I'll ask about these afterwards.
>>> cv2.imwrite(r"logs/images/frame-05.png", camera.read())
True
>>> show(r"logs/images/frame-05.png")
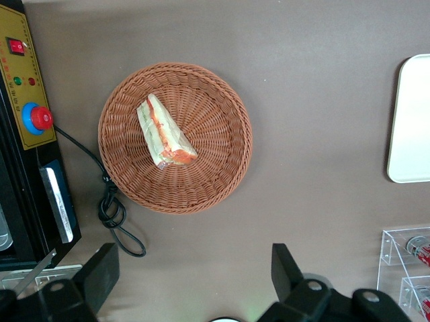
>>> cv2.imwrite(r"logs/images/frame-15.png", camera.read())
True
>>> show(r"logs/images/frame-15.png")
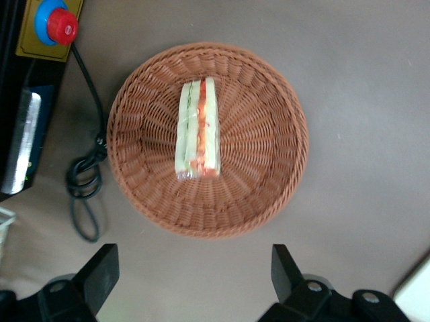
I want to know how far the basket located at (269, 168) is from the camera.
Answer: Roughly 0.426 meters.
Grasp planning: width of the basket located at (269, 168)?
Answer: Roughly 0.290 meters.
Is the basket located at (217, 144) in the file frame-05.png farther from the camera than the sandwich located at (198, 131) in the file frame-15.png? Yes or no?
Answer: Yes.
